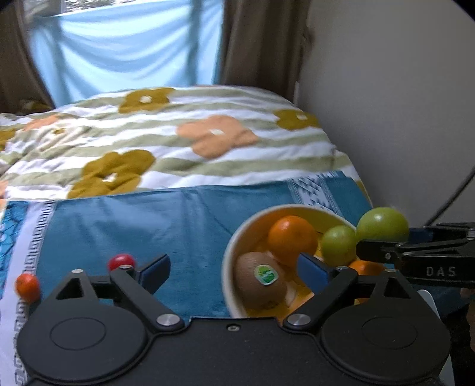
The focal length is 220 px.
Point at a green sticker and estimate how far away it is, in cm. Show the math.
Position in the image: (261, 281)
Opposite edges: (258, 281), (272, 267)
Span in the image = √((272 − 258)² + (281 − 267)²) = 20 px
Real span ≈ 1.9 cm
Depth = focal length × real span / span in the image = 220 × 1.9 / 20 = 20.9 cm
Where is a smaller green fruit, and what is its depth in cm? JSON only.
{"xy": [338, 245], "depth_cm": 23.5}
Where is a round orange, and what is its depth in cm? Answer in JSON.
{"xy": [292, 237], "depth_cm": 23.1}
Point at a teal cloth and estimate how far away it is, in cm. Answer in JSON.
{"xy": [134, 226], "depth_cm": 27.4}
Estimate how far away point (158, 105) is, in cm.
90.6
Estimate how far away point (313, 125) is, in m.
0.887
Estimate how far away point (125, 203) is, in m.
0.298
